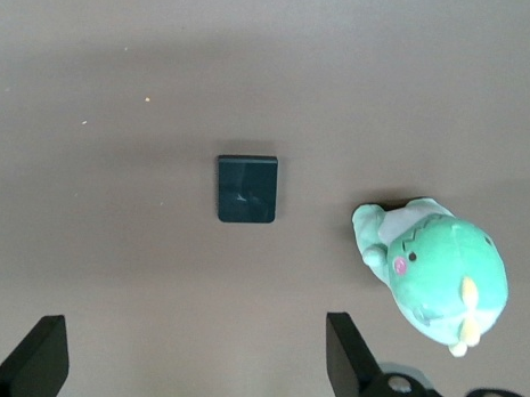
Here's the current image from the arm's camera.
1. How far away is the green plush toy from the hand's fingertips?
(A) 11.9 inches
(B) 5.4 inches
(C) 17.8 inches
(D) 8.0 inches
(A) 11.9 inches
